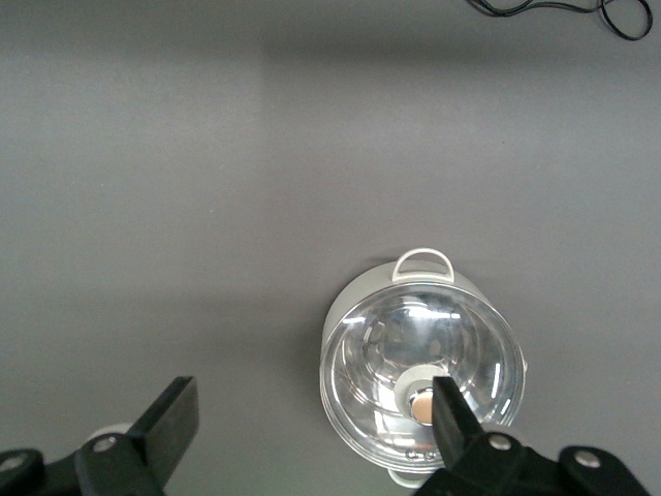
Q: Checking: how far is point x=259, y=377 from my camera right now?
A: 0.618 m
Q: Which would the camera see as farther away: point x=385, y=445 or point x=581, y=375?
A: Point x=581, y=375
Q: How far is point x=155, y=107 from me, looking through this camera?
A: 0.561 m
